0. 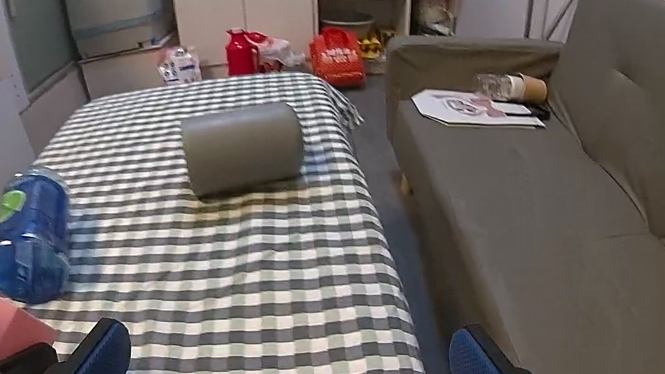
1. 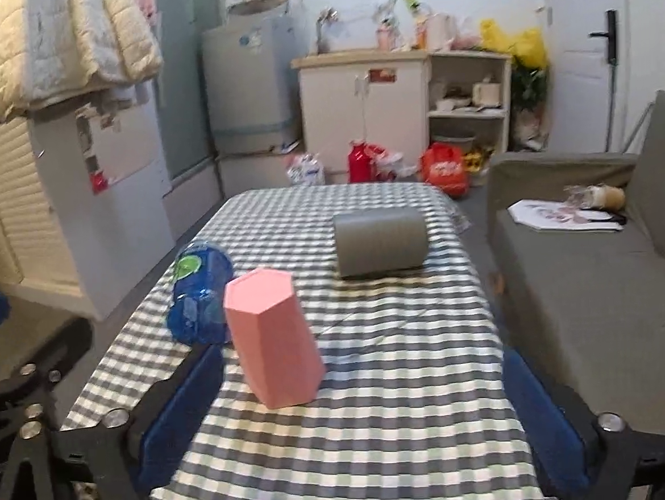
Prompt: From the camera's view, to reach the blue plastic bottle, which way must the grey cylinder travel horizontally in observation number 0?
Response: Left.

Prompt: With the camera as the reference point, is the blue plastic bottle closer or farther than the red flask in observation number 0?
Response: Closer.

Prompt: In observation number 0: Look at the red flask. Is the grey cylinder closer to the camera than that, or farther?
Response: Closer.

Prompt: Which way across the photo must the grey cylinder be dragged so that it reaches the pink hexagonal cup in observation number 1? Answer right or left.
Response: Left.

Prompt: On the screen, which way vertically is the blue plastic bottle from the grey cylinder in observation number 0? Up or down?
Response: Down.

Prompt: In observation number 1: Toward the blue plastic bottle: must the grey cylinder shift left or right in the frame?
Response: Left.

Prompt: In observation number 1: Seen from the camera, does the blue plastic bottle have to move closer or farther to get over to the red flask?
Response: Farther.

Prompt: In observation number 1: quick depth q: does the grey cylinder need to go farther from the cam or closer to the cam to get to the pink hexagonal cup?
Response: Closer.

